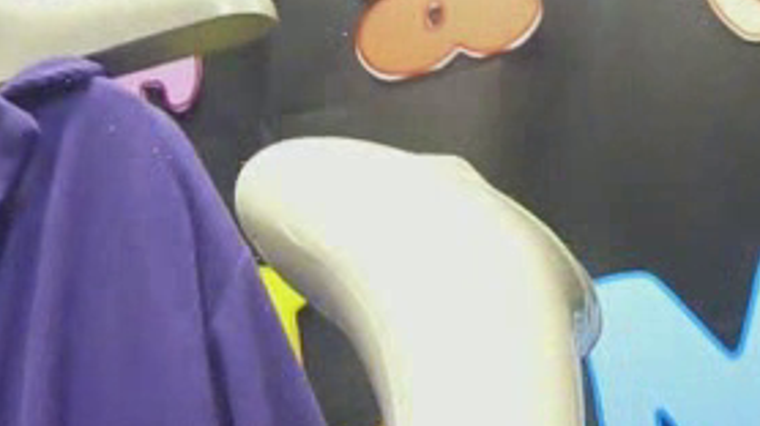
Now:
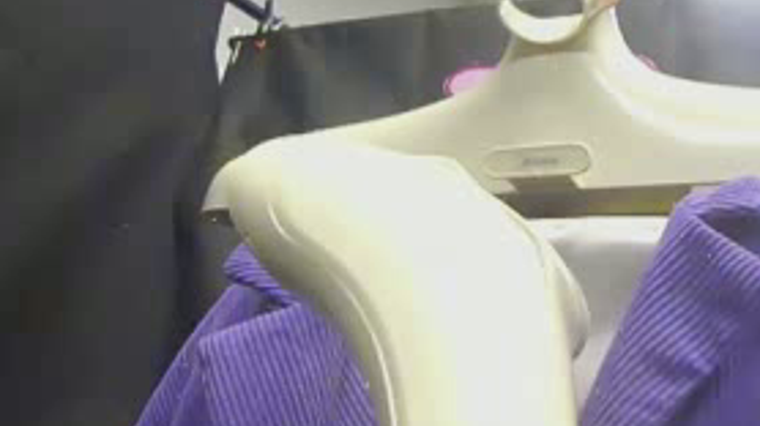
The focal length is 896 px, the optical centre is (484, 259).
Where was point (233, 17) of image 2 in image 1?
out of view
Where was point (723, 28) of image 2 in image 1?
out of view
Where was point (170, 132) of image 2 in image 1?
out of view
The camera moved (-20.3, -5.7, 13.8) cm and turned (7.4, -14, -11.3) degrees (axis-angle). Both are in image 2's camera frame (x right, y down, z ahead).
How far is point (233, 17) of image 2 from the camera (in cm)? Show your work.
In image 1: out of view, so can't triangulate
Depth by eye ≈ 137.8 cm
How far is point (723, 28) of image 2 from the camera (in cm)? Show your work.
In image 1: out of view, so can't triangulate
Depth by eye ≈ 107.4 cm
